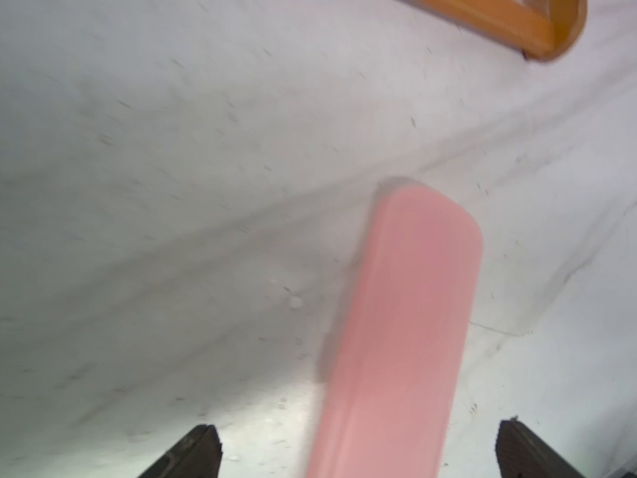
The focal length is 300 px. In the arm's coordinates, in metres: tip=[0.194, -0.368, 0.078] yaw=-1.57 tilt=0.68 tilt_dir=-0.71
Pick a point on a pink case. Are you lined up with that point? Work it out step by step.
Pink case: at (397, 358)
Where the gripper would land if it went straight down: (291, 377)
Gap right in the image ≈ 0.065 m
Gap up in the image ≈ 0.002 m
Image right, in the arm's axes = (cos(yaw), sin(yaw)) = (cos(-1.57), sin(-1.57)) = (0.001, -1.000)
Image up, in the arm's axes = (-sin(yaw), cos(yaw)) = (1.000, 0.001)
Move = gap right * image right + gap up * image up = 0.065 * (0.001, -1.000) + 0.002 * (1.000, 0.001) = (0.002, -0.065) m
Goal = tip + move = (0.194, -0.368) + (0.002, -0.065) = (0.196, -0.433) m
Distance to move = sqrt(0.002^2 + (-0.065)^2) = 0.065 m
Lined up (within 0.02 m)? 0.065 >= 0.02, so no
